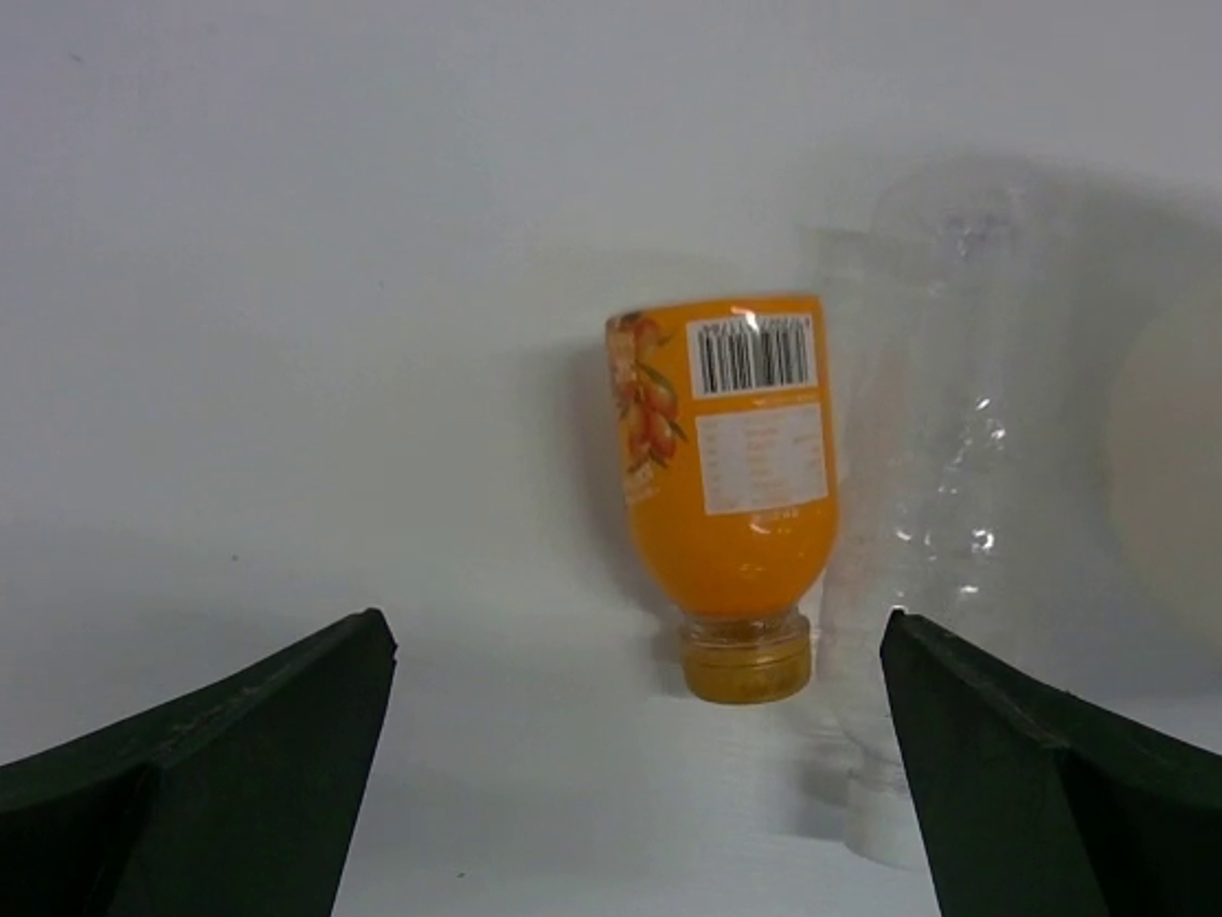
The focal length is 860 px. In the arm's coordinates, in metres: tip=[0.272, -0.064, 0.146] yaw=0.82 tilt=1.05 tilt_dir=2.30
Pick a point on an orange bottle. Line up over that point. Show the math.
Orange bottle: at (720, 393)
Going straight down, the gripper lands at: (589, 655)
Error right in the picture: about 0.030 m
Error up in the picture: about 0.065 m
Picture right, in the arm's axes = (cos(yaw), sin(yaw)) = (cos(0.82), sin(0.82)) = (0.682, 0.731)
Picture up, in the arm's axes = (-sin(yaw), cos(yaw)) = (-0.731, 0.682)
Move = error right * picture right + error up * picture up = 0.030 * (0.682, 0.731) + 0.065 * (-0.731, 0.682) = (-0.027, 0.066) m
New position = tip + move = (0.272, -0.064) + (-0.027, 0.066) = (0.245, 0.002) m
Distance to move = sqrt((-0.027)^2 + 0.066^2) = 0.071 m
Lined up before moving (within 0.02 m)? 0.071 >= 0.02, so no
